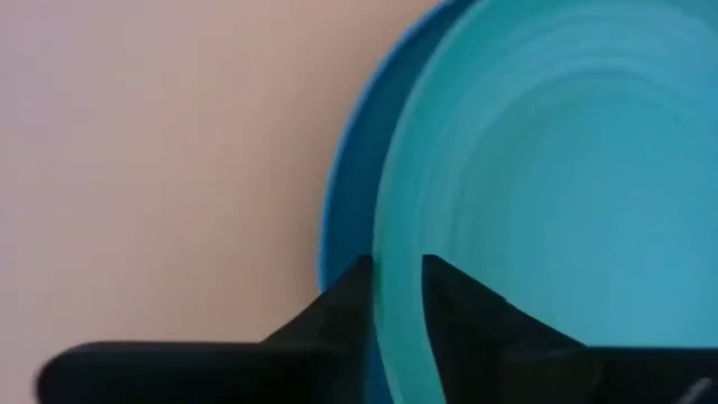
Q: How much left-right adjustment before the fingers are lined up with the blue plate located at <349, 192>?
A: left: 15mm
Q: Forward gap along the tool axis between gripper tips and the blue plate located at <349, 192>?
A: 22mm
